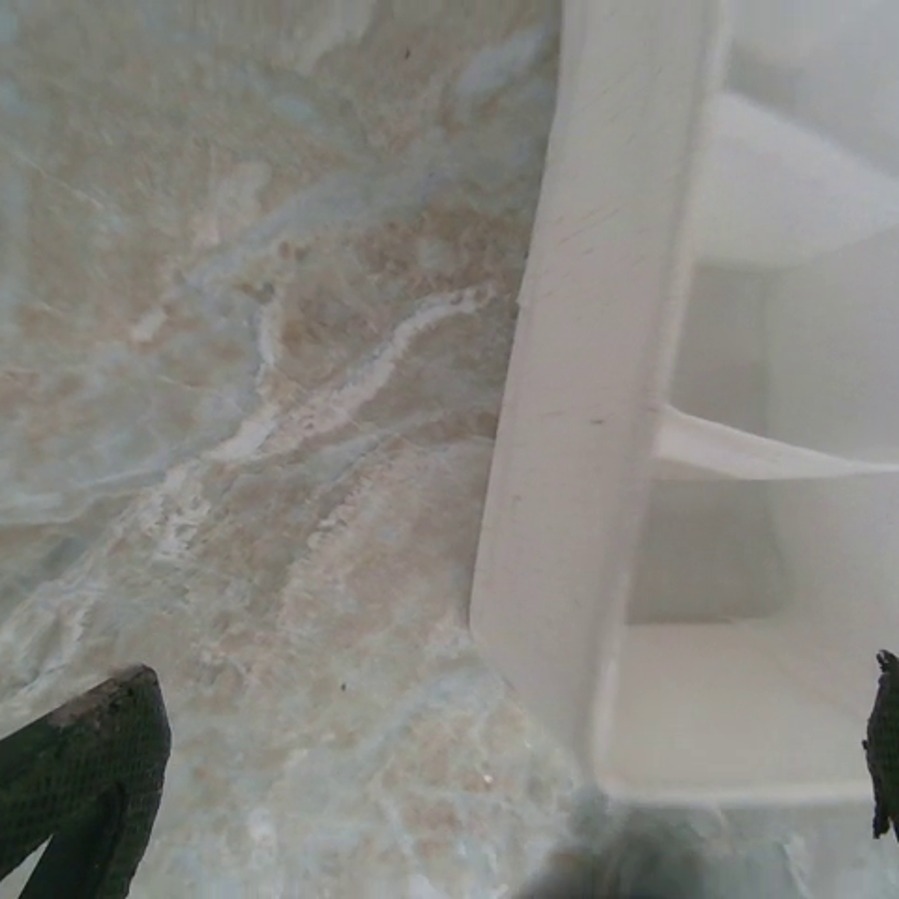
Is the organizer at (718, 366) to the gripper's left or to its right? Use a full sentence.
Relative to the end effector, the organizer at (718, 366) falls on the right.
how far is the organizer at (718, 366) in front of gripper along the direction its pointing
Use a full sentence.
Along where the gripper points, the separation between its tips and the organizer at (718, 366) is 15.1 cm.
